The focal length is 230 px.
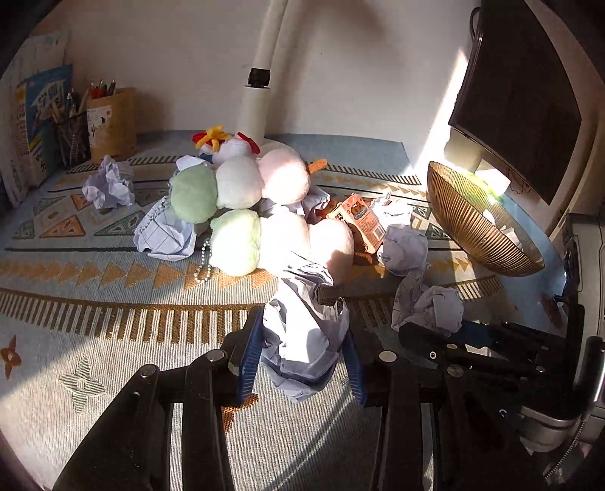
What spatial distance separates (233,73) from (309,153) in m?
0.206

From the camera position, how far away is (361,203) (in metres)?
0.229

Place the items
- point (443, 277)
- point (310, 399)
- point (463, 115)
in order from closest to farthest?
point (310, 399) < point (443, 277) < point (463, 115)

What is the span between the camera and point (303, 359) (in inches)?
3.40

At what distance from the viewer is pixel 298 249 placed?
168mm

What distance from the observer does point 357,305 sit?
180 mm

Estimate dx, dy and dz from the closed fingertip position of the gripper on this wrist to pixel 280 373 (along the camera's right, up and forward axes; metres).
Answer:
(-0.008, -0.019, -0.038)

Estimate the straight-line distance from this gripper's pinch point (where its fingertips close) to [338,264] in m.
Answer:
0.058

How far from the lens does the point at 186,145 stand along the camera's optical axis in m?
0.336

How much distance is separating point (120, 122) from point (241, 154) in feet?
0.794

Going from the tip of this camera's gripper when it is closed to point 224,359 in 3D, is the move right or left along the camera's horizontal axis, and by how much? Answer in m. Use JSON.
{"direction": "left", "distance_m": 0.026}

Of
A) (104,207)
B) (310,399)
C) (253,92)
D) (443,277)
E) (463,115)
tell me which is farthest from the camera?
(463,115)

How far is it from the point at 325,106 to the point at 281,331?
0.424m

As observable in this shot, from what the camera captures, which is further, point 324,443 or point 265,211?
point 265,211

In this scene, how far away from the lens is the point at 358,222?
0.695ft

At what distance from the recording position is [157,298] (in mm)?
143

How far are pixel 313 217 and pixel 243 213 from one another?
67mm

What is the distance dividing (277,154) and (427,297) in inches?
6.33

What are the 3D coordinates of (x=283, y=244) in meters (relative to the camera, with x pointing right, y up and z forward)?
(-0.011, 0.006, 0.166)

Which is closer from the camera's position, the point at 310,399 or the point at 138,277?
the point at 310,399

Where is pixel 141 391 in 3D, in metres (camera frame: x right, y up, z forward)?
(-0.052, -0.046, 0.052)

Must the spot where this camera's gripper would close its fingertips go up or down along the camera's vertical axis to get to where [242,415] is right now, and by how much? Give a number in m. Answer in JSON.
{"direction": "down", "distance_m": 0.057}

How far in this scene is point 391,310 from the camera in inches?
7.20

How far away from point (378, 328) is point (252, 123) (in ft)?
1.055

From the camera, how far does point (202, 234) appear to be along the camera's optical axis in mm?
181

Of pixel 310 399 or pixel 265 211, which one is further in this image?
pixel 265 211

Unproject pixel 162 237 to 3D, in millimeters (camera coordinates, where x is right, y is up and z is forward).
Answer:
(-106, 11, 157)
